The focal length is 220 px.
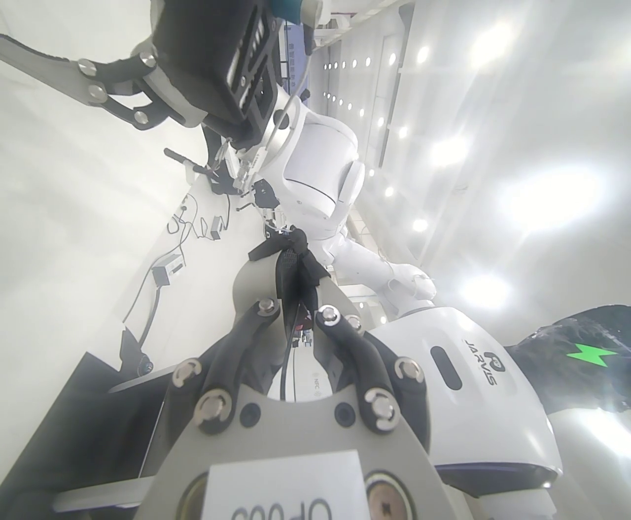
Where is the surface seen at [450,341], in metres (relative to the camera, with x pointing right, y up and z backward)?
(0.265, -0.149, -0.396)

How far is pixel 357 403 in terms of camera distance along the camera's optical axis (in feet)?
0.211

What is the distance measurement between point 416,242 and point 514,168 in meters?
2.006

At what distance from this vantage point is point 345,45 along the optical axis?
572.8 centimetres

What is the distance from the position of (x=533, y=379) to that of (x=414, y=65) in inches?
235.79

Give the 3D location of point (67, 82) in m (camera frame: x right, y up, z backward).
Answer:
(-0.143, 0.106, -0.133)

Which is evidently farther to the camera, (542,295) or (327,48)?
(327,48)

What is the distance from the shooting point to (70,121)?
242mm

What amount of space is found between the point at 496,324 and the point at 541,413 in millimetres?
3852

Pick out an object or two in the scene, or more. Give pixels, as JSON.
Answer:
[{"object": "thin black zip tie", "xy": [289, 339]}]

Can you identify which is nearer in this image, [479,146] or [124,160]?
[124,160]

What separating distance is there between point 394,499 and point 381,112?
6.706m

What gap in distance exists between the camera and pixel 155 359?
1322mm

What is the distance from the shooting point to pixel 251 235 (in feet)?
13.308

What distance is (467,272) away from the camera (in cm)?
366.7

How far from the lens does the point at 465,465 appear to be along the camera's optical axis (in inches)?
12.83

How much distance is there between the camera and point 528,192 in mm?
2841

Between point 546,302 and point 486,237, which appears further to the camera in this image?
point 486,237
